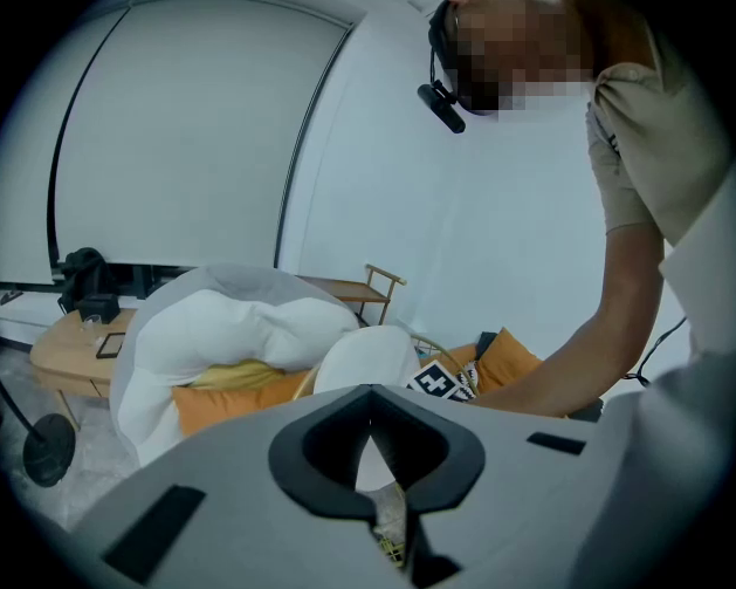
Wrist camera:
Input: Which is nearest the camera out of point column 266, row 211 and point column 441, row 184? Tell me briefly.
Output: Point column 266, row 211 is nearer the lens.
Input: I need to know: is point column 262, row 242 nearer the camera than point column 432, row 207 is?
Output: Yes.
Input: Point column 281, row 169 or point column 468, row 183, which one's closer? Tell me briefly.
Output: Point column 281, row 169, I think.
